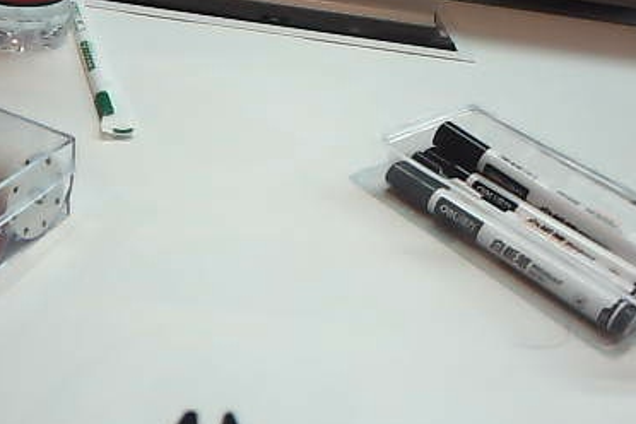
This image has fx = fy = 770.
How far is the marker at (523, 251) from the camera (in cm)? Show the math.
Actual size ~ 13.8 cm
Edge pixels: (393, 165), (631, 322)
Apparent size = sqrt((631 - 393)**2 + (322 - 165)**2) = 285 px
Distance from the camera = focal length * actual size / apparent size = 770 * 13.8 / 285 = 37.3 cm
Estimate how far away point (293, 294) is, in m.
0.35
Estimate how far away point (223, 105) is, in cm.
49.6
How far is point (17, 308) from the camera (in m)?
0.31
